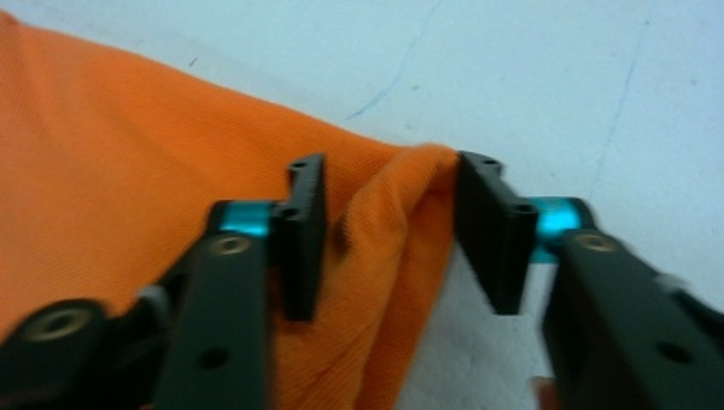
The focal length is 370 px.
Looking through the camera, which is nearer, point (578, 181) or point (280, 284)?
point (280, 284)

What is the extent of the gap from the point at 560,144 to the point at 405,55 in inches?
2.46

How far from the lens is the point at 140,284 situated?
0.333 feet

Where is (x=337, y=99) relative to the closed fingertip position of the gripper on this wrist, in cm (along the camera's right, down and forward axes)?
(-1.7, -4.4, 2.0)

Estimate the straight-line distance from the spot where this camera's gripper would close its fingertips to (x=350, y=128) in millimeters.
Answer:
36

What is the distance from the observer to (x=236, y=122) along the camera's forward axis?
0.116 metres

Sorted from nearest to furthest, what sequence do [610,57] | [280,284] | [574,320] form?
[574,320] < [280,284] < [610,57]

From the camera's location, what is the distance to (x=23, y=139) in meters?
0.123

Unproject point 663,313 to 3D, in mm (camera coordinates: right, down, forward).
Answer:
(45, 16, 55)

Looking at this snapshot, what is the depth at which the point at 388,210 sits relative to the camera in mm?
95

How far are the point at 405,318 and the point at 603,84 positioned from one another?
105mm

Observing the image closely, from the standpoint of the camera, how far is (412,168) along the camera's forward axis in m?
0.098

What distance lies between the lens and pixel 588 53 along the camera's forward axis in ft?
0.429

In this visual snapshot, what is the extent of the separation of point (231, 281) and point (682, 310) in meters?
0.070

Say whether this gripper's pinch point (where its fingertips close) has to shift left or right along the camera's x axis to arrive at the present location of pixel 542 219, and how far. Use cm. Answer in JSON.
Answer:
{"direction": "right", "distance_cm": 2.9}

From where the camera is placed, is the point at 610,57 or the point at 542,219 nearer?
the point at 542,219

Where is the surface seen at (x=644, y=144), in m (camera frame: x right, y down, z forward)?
(0.089, -0.019, 0.116)

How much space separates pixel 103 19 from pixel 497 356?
19.9 centimetres

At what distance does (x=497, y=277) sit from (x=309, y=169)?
1.99 inches

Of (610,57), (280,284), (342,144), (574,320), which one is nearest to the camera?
(574,320)

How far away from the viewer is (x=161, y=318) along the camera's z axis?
0.215ft

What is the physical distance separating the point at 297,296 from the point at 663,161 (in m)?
0.116

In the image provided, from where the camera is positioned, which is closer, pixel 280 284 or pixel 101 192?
pixel 280 284

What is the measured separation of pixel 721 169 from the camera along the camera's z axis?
0.362 feet

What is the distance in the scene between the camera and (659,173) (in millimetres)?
112

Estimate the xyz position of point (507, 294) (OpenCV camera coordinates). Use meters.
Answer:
(0.031, 0.019, 0.079)

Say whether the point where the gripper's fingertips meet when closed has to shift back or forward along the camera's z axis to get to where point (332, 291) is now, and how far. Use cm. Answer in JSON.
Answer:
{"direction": "back", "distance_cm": 2.4}
